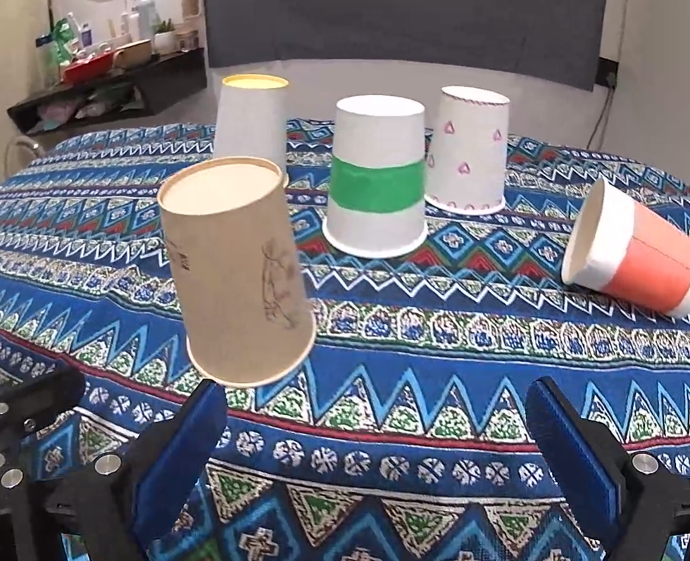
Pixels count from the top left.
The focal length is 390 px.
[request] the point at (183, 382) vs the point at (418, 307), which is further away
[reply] That would be the point at (418, 307).
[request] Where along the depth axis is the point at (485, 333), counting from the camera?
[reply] Its depth is about 197mm.
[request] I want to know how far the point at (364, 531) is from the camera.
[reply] 121mm.
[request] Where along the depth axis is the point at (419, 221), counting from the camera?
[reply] Approximately 252mm.
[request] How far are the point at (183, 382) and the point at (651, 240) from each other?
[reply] Looks like 265mm.
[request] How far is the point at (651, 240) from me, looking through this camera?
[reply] Maybe 173mm.
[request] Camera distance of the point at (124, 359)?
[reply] 182mm, roughly.
